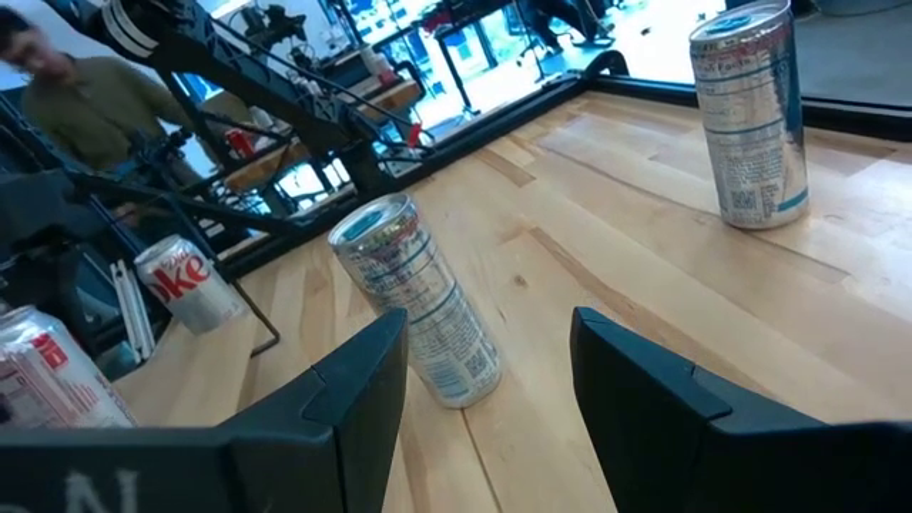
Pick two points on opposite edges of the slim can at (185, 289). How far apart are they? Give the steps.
Real size ≈ 6.3 cm
Edge pixels: (167, 306), (212, 265)
Size in the image = √((212 − 167)² + (306 − 265)²) = 61 px
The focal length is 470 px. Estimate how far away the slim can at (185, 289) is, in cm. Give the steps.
Depth = focal length × real size / size in the image = 470 × 6.3 / 61 = 48.5 cm
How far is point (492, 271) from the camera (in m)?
0.42
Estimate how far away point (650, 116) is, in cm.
55.1
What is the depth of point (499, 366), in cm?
31.4
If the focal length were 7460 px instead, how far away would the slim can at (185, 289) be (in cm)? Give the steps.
Depth = focal length × real size / size in the image = 7460 × 6.3 / 61 = 770.5 cm
